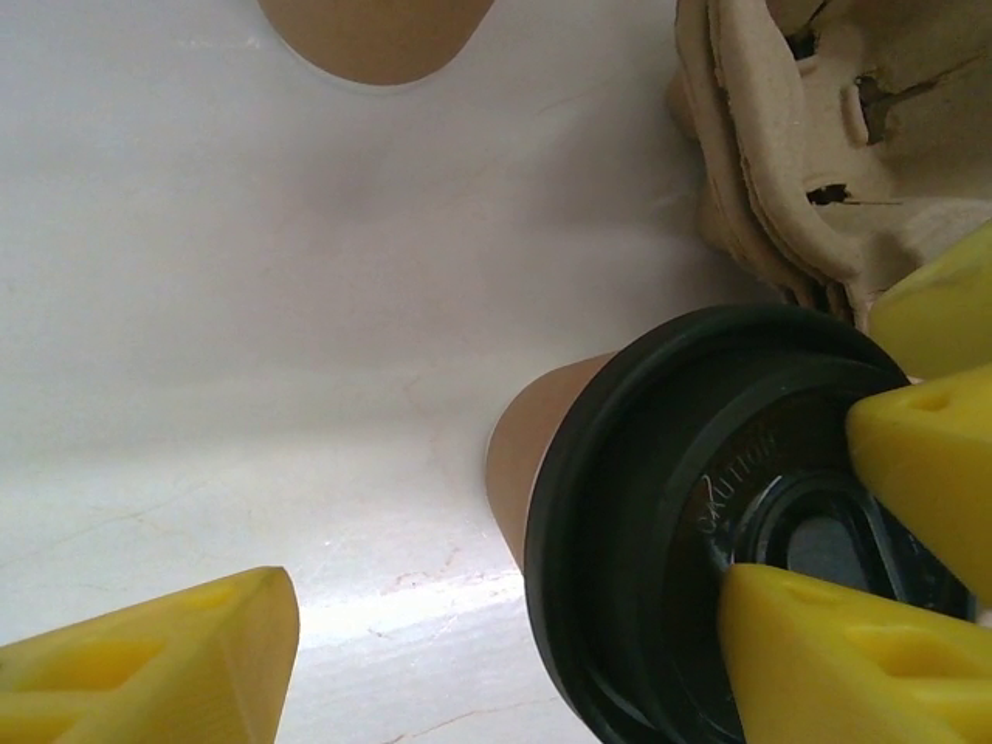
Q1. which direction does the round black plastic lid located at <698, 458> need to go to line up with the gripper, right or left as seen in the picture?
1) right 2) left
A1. 2

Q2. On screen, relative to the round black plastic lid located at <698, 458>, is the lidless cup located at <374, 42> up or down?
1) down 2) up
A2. 2

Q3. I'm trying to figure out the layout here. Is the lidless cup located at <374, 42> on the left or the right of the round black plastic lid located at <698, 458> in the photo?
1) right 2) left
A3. 2

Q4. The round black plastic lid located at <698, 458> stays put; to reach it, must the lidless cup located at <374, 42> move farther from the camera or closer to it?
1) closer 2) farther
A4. 1

